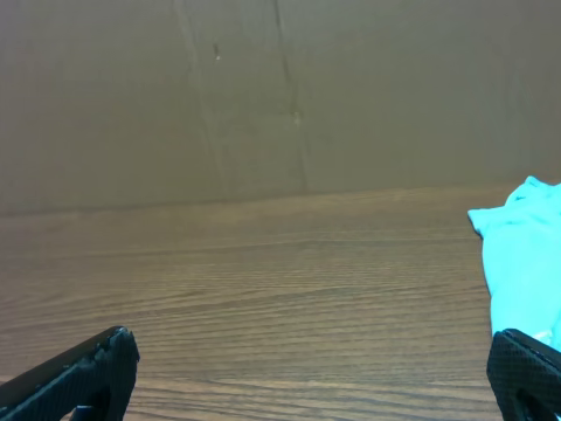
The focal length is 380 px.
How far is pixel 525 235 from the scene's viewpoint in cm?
40.6

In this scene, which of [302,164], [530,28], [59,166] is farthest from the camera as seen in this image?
[59,166]

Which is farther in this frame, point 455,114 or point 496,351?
point 455,114

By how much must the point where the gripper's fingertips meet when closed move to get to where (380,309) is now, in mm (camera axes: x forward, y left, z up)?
(269, -90, -62)

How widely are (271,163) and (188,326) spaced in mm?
319

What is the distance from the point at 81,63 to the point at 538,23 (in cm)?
66.8

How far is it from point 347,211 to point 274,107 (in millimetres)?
196

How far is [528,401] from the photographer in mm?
77

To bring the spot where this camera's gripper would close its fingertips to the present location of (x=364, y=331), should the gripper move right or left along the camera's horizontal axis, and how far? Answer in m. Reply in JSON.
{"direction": "right", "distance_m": 0.069}

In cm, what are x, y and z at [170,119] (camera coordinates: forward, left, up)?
(63.3, 17.8, 14.8)

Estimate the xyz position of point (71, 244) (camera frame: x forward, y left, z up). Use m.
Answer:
(0.626, 0.328, -0.055)

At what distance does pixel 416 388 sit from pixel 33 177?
0.756 m

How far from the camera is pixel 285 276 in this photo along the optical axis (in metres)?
0.444

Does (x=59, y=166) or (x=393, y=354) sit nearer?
(x=393, y=354)

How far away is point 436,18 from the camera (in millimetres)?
488

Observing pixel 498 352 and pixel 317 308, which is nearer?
pixel 498 352

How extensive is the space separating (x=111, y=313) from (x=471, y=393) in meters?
0.372

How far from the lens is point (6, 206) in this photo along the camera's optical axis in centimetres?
79.2

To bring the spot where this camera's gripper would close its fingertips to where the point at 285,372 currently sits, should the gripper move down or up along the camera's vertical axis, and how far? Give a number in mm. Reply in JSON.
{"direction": "down", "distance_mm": 102}

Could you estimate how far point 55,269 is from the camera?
1.828ft

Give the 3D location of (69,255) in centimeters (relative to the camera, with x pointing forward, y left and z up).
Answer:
(59.3, 31.4, -6.7)

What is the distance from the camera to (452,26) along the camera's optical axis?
48.8 cm

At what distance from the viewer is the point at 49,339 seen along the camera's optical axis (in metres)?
0.417

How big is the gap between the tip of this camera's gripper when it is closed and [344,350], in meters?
0.254

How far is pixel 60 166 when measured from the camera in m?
0.720

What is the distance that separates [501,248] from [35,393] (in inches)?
17.19

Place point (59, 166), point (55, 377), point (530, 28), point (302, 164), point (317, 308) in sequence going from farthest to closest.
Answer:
point (59, 166)
point (302, 164)
point (530, 28)
point (317, 308)
point (55, 377)
